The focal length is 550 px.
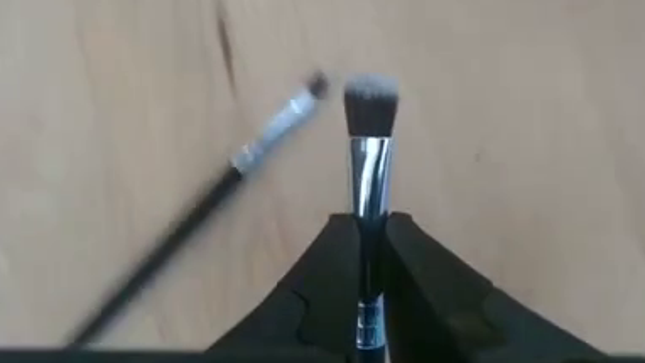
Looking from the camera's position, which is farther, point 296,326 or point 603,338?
point 603,338

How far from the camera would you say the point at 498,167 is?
149 millimetres

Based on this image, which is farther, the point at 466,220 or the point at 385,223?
the point at 466,220

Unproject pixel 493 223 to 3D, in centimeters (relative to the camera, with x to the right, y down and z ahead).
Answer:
(4.6, 1.1, 14.9)

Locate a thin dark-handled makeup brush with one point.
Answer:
(368, 144)

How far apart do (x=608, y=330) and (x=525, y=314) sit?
96 millimetres

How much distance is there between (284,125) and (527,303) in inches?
3.21

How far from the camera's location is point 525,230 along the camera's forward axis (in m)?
0.149

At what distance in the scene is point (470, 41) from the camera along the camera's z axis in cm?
15.0

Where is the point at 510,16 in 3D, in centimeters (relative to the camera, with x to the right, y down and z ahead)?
(5.2, -4.6, 14.9)

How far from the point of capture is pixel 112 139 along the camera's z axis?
153mm

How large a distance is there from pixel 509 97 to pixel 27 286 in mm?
144

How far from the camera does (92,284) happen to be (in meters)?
0.154

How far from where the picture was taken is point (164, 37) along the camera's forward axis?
153mm

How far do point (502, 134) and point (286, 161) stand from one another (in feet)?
0.195

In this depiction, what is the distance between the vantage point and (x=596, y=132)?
148 millimetres

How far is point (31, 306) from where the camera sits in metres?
0.154
